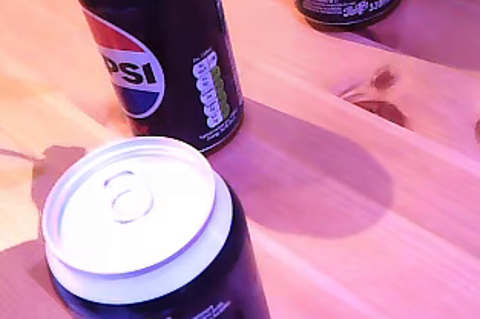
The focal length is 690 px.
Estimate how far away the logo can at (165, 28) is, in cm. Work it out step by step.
Actual span ~ 6.2 cm
Opposite edges: (96, 45), (223, 14)
Span in the image = sqrt((223 - 96)**2 + (45 - 14)**2) = 131 px
Distance = focal length * actual span / span in the image = 690 * 6.2 / 131 = 32.7 cm
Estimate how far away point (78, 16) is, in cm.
49.5
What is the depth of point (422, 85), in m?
0.37
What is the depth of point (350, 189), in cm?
33.9
